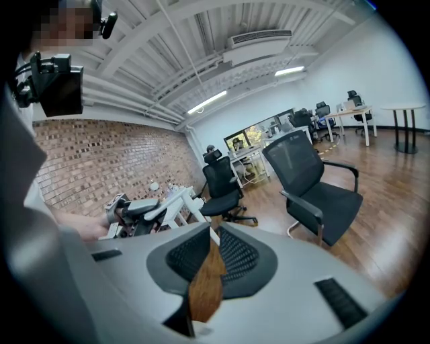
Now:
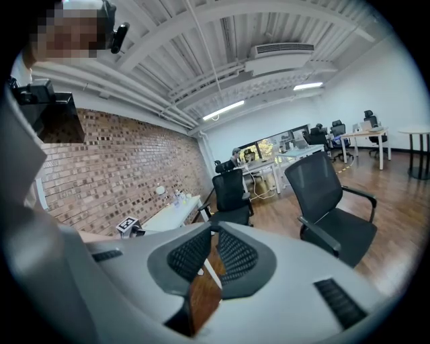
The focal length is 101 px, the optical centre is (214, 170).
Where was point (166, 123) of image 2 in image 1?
[152, 122]
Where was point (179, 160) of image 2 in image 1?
[169, 156]
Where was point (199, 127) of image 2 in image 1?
[186, 121]
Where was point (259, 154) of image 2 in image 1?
[247, 142]
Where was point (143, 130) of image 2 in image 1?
[130, 131]
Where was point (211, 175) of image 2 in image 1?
[202, 166]
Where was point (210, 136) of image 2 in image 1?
[197, 129]
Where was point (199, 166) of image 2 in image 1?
[190, 160]
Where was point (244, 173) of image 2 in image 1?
[232, 160]
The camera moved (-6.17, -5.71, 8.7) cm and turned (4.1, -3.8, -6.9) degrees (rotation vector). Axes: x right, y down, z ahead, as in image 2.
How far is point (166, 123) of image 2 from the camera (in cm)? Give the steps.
Match in image 1: (152, 122)
Lens distortion: too large to triangulate
Estimated depth ≈ 243.3 cm
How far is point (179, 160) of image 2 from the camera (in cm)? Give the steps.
Match in image 1: (169, 156)
Lens distortion: small
With the camera's turn undone = (169, 156) rotated by (-4.1, 3.8, 6.9) degrees = (179, 159)
Shift in y = 159 - 160 = -1 px, too small to triangulate
Estimated depth ≈ 247.9 cm
